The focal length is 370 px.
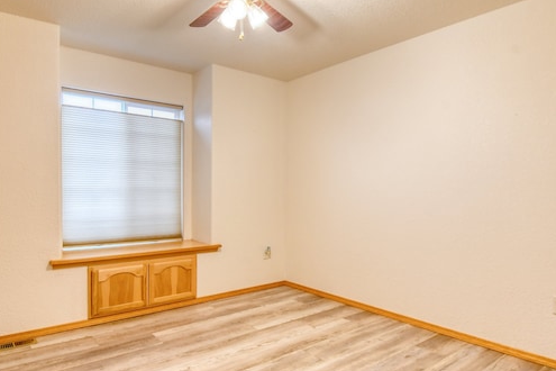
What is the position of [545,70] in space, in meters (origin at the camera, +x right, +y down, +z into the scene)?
(1.77, -0.76, 2.48)

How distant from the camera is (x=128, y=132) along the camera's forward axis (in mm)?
3803

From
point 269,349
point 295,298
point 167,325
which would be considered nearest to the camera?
point 269,349

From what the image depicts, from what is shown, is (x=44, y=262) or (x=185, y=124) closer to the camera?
(x=44, y=262)

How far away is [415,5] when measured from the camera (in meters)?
2.63

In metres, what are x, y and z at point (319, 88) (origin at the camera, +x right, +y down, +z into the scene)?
(0.46, -1.06, 4.10)

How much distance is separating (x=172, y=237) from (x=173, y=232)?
0.06m

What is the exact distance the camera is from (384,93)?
3.43m

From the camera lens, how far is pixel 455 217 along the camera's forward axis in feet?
9.55

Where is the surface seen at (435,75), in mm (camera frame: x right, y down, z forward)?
(1285, -891, 3063)

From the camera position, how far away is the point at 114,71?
374 centimetres

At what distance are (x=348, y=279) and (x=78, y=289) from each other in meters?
2.49

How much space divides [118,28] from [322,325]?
298cm

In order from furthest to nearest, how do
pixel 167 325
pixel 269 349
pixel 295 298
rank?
pixel 295 298
pixel 167 325
pixel 269 349

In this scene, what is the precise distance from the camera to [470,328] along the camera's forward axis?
2.79 m

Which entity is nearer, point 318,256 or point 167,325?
point 167,325

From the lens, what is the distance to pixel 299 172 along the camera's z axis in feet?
14.3

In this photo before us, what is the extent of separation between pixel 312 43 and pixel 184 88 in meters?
1.64

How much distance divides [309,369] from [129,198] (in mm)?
2477

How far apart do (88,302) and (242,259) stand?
159 cm

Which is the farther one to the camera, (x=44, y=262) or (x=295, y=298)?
(x=295, y=298)

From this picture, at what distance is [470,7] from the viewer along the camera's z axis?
2.67 meters

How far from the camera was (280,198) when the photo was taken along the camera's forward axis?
4505 mm
